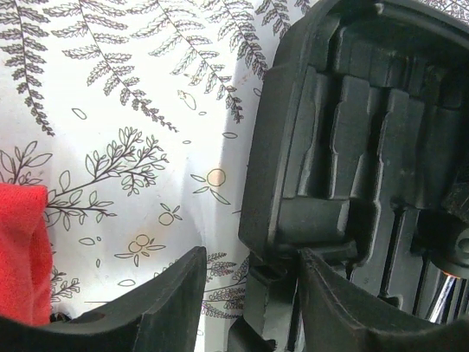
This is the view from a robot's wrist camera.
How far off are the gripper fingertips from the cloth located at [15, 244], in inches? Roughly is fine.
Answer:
3 in
